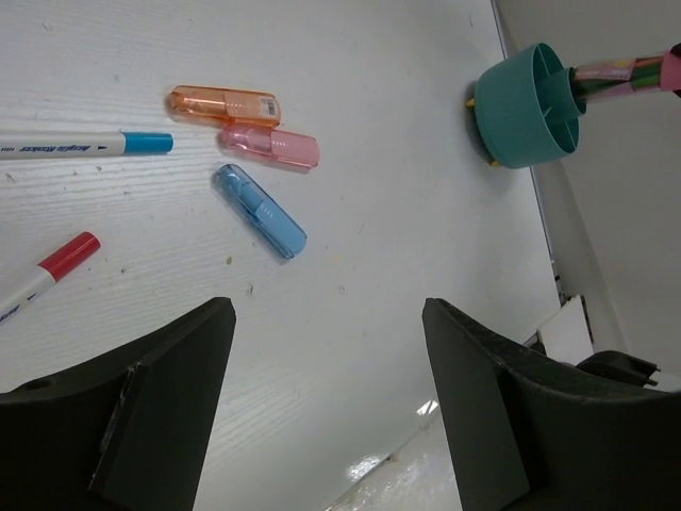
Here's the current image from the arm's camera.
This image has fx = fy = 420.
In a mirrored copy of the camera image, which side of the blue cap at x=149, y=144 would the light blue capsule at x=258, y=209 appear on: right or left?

left

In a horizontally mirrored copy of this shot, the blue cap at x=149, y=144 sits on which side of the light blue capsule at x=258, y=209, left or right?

right

